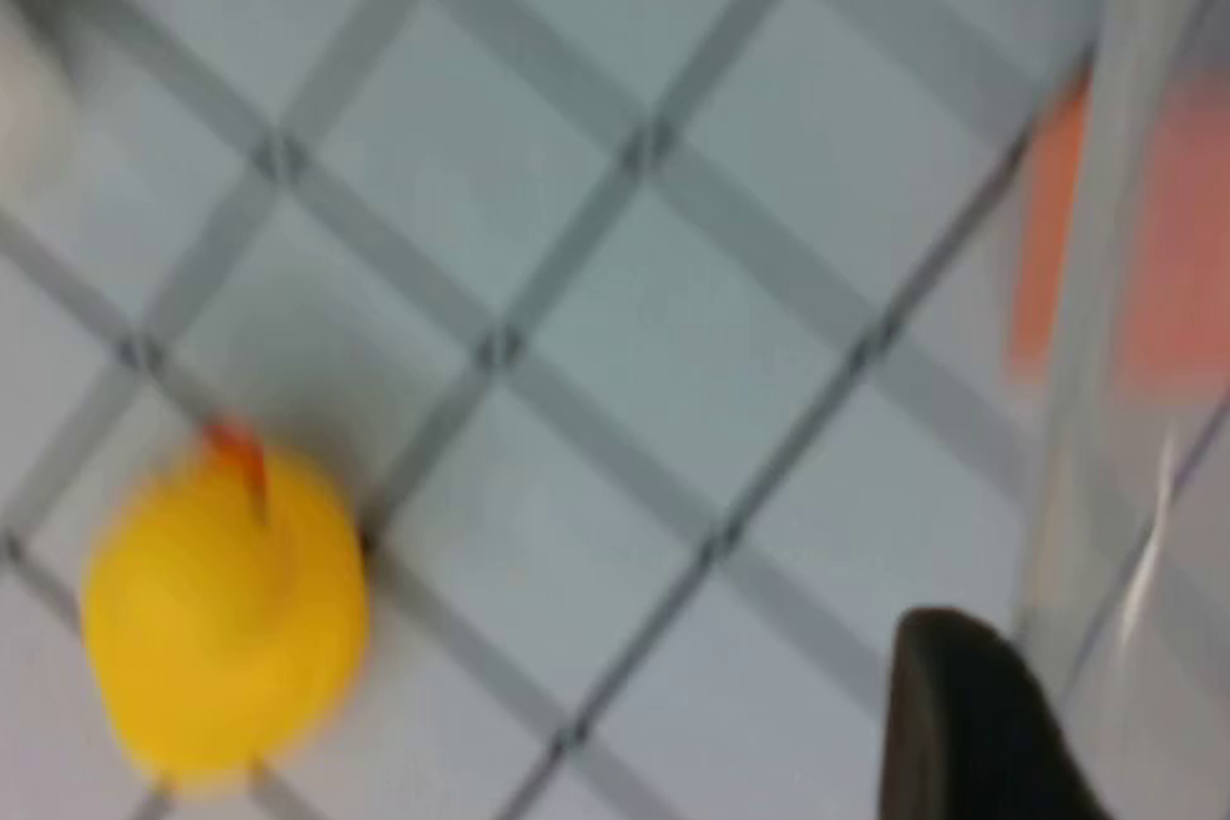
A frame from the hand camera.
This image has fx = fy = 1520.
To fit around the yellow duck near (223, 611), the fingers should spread 5.2 cm.
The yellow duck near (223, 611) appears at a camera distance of 24.7 cm.
